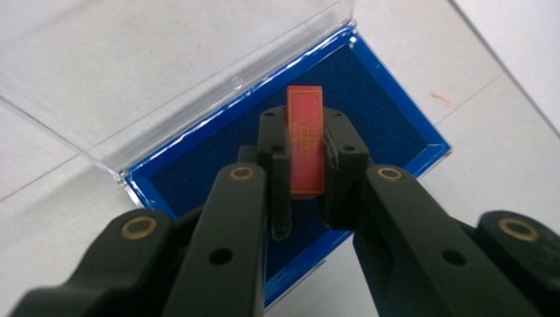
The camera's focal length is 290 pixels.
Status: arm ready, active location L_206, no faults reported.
Query: Estimate depth: the surface at (387, 122). Give it in centimetres. Roughly is fine. Digits only.
Result: 14
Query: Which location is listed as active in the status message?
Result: L_206
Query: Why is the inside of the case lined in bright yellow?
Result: It isn't yellow; the inside is dark blue.
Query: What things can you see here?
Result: A gripper, a small block, an open case and a pale surface
Query: Tell which is farther away: the blue case located at (369, 119) or the small red chip located at (305, 141).
Result: blue case
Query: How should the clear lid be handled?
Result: Move it gently by its edge so the hinge isn't strained.
Query: Need depth of the surface at (395, 274) from the camera. Give it in centimetres. Roughly is fine. Digits only.
Result: 6
